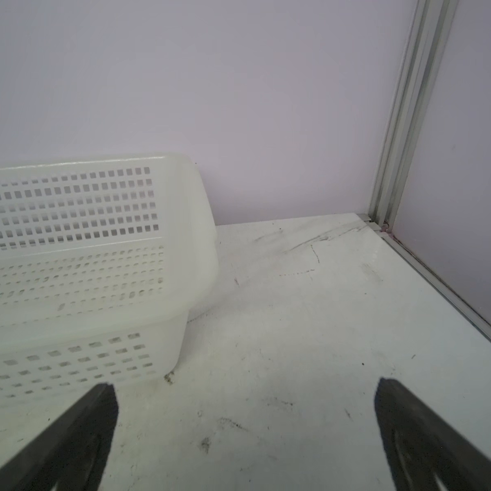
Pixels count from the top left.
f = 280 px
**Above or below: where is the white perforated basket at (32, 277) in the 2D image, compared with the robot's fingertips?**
Above

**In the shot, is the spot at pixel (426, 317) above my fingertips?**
Yes

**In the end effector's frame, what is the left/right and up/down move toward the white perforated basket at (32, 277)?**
Left by 23.4 cm, down by 9.0 cm

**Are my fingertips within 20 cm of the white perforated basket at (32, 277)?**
No

